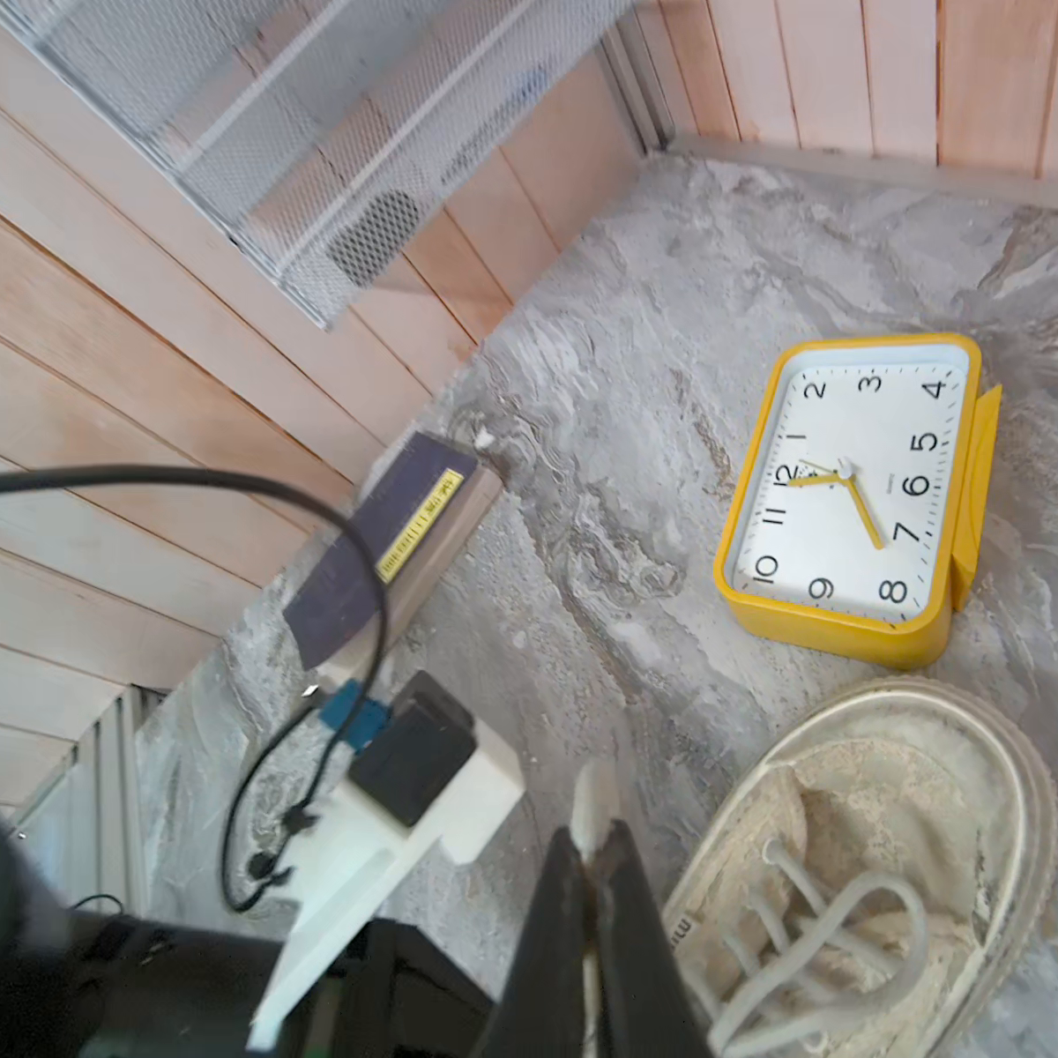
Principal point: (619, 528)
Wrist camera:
With the camera at the origin and axes x right, y down, z forward, what are the coordinates of the shoelace in centimetres?
(7.2, 13.5, 17.4)
Determine the vector, in centimetres, from the camera's origin to the yellow clock, with components along x right, y down, z forward.
(11.6, 1.1, 26.8)
